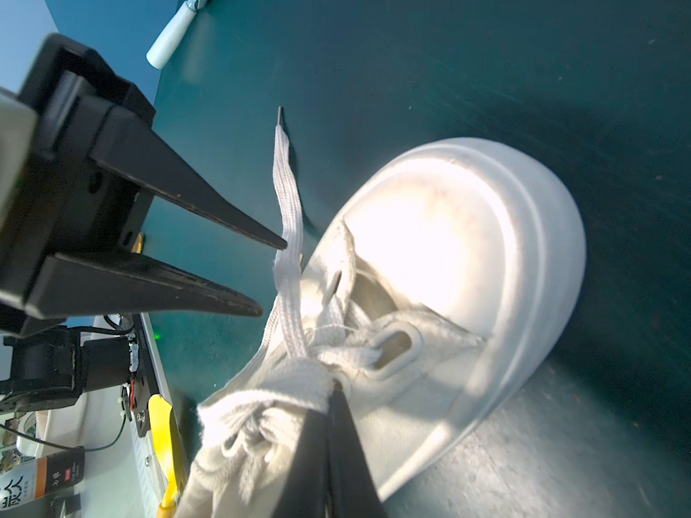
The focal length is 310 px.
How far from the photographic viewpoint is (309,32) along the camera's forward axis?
219 millimetres

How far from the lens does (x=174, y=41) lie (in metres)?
0.385

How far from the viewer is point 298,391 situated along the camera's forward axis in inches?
3.76

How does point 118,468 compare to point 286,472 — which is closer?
point 286,472

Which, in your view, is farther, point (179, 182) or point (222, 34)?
point (222, 34)

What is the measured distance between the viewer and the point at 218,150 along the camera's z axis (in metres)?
0.309

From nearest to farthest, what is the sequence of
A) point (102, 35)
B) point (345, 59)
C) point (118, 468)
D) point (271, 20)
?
point (345, 59)
point (271, 20)
point (102, 35)
point (118, 468)

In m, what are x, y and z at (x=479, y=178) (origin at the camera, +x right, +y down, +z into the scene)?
(0.041, -0.024, 0.096)

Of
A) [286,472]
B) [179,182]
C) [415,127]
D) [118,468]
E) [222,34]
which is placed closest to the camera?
[286,472]

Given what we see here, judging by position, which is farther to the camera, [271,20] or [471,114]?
[271,20]

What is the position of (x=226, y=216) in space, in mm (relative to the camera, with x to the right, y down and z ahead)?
(-47, -16, 116)

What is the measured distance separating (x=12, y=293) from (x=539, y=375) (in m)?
0.177

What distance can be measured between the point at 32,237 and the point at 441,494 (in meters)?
0.182

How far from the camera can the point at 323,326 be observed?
126 mm

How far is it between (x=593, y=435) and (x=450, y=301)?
0.070 m

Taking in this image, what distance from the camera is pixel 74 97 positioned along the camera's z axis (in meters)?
0.089

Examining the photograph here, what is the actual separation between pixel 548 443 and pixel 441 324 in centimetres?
6.7

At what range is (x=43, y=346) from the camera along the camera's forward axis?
1.136 ft

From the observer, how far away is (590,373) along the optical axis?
0.116 m

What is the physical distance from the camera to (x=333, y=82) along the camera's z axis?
201 mm

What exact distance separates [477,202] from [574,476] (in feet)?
0.323

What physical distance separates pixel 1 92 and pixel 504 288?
6.06 inches

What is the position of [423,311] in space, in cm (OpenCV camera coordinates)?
(2.6, 1.6, 10.5)
